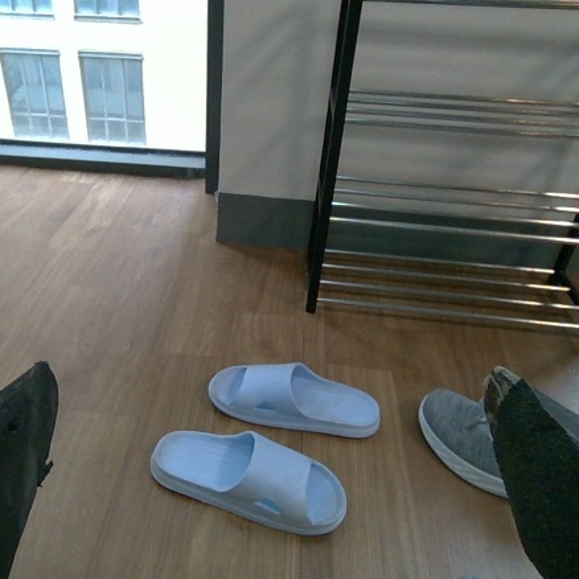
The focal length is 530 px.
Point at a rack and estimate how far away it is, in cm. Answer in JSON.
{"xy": [500, 292], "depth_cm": 94.2}
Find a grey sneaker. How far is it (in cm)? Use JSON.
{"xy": [452, 422], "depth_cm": 67.7}
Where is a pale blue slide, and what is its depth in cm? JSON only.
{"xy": [243, 473], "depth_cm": 59.6}
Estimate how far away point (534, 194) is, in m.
0.918
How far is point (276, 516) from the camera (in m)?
0.570
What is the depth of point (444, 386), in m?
0.759
